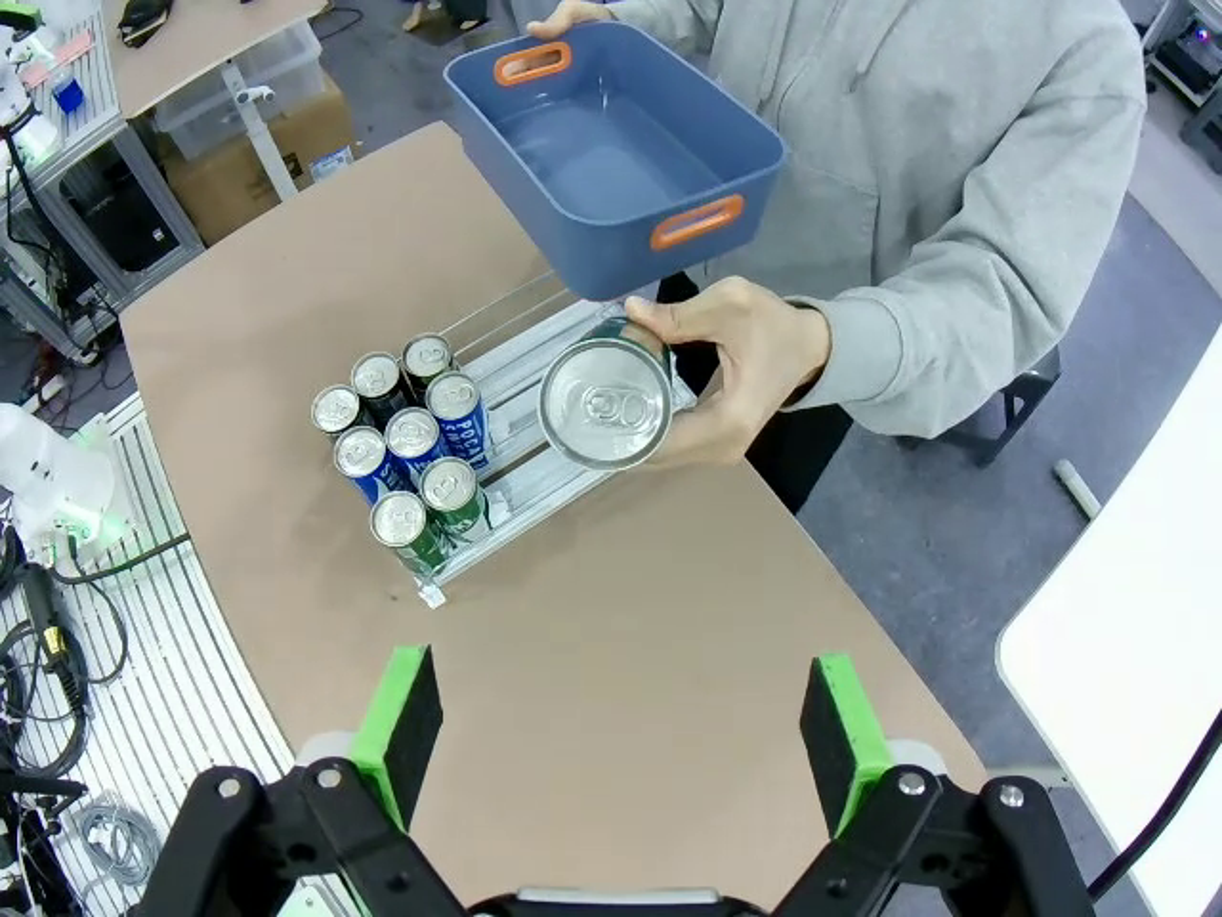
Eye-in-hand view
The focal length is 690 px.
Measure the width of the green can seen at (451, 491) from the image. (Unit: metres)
Maybe 0.048 m.
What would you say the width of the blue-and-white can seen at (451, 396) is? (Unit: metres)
I'd say 0.046 m.
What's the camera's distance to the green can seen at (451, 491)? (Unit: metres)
I'd say 0.602 m.
